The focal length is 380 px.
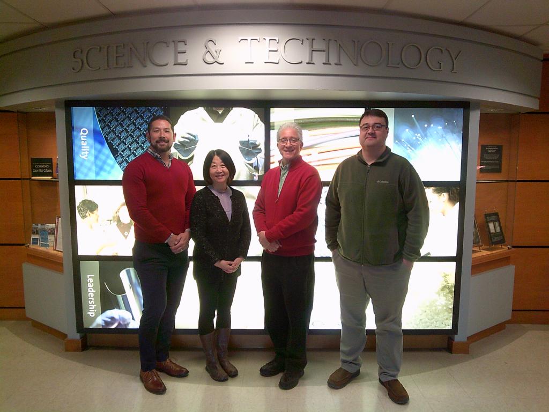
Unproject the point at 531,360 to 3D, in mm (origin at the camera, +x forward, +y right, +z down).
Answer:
(3104, 2112, 1271)

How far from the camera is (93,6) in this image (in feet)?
8.11

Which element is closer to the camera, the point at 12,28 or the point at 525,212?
the point at 12,28

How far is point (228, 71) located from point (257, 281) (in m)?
1.63

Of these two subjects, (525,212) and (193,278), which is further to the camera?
(525,212)

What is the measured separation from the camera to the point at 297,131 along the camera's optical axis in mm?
2512

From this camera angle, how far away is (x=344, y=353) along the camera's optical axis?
270cm

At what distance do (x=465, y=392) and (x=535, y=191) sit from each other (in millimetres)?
2177

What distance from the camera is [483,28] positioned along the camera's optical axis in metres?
2.77

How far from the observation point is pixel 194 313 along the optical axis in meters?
3.11

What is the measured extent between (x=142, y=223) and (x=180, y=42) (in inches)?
49.3

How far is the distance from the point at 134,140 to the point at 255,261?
136 centimetres

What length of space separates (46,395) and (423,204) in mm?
2821

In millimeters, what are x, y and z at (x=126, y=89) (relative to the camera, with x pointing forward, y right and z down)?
(2660, -1044, -821)

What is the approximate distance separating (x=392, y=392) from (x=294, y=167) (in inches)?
64.4

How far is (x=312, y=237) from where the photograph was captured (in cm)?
258

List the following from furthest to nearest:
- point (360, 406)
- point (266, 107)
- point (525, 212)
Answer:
point (525, 212) > point (266, 107) > point (360, 406)

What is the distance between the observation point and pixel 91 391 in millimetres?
2617

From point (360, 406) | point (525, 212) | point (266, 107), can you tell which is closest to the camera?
point (360, 406)

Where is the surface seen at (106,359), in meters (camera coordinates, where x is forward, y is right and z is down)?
(3.04, -1.35, 1.23)

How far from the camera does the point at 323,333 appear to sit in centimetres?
309

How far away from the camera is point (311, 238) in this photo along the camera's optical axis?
2.58m
